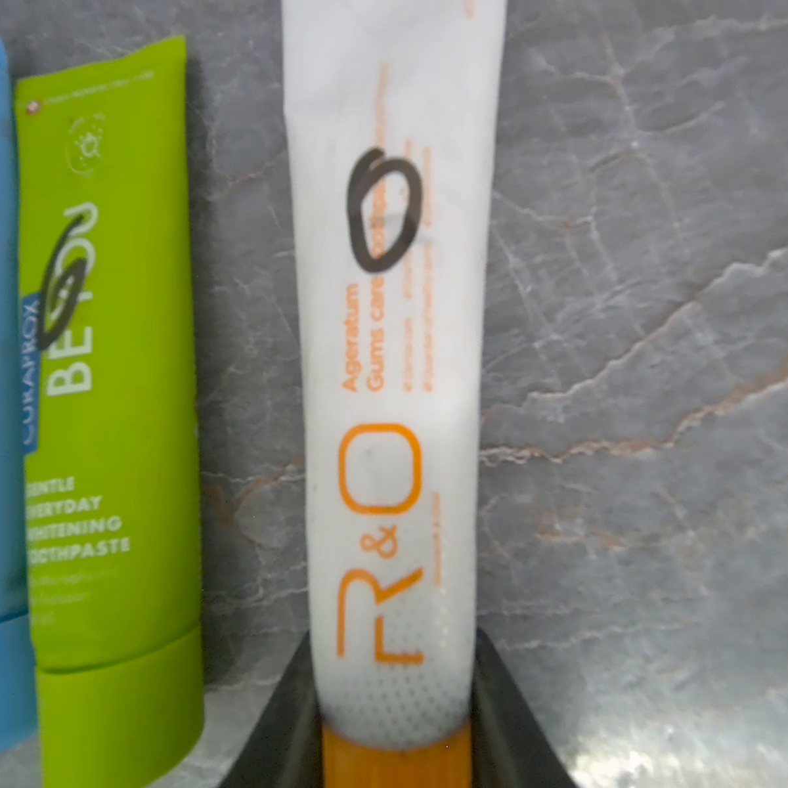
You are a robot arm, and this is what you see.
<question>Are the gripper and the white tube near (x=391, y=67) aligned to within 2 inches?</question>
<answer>No.</answer>
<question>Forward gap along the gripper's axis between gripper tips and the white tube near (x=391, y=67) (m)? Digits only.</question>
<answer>0.032</answer>
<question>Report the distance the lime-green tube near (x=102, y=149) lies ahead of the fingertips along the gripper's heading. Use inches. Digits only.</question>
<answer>2.0</answer>
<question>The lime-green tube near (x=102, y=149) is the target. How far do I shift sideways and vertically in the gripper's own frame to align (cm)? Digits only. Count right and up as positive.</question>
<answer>[-6.6, 9.0]</answer>
